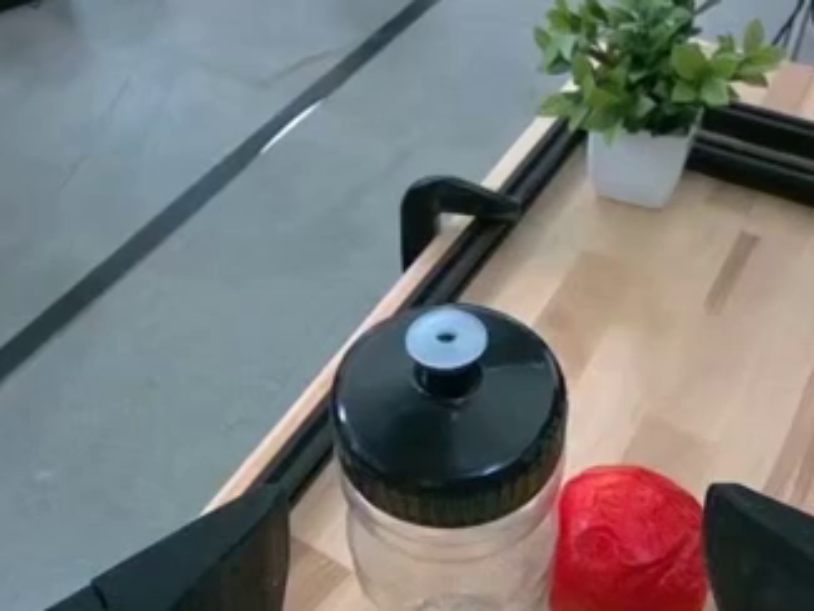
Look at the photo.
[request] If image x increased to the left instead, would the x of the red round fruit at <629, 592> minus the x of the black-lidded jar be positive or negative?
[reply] negative
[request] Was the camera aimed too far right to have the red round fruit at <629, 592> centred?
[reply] no
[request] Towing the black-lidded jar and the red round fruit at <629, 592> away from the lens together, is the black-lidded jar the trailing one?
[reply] yes
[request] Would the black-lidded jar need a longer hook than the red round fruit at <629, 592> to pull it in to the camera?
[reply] no
